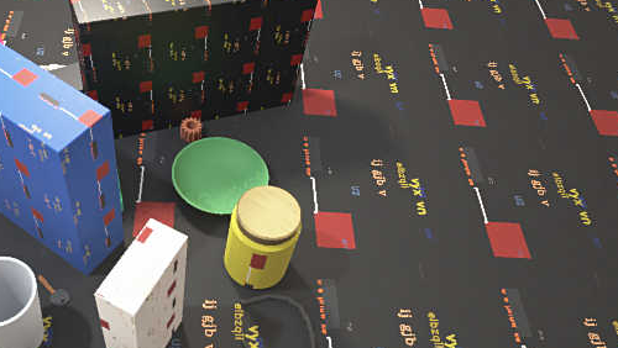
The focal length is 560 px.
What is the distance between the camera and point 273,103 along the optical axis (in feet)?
2.75

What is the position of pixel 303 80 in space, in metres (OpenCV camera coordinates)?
(-0.012, -0.144, 0.897)

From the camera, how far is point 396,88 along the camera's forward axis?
36.56 inches

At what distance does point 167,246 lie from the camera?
1.515ft

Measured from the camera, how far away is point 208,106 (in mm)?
782

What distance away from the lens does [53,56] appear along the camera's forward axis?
822mm

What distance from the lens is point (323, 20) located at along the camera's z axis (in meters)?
1.00

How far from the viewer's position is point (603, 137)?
95.0cm

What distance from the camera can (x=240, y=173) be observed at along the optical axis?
0.75 m

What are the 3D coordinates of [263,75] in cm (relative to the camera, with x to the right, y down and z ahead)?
(-6.4, -13.4, 78.5)

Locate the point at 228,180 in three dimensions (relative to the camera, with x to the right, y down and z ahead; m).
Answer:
(-0.108, 0.009, 0.740)

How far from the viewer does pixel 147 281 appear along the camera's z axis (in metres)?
0.44
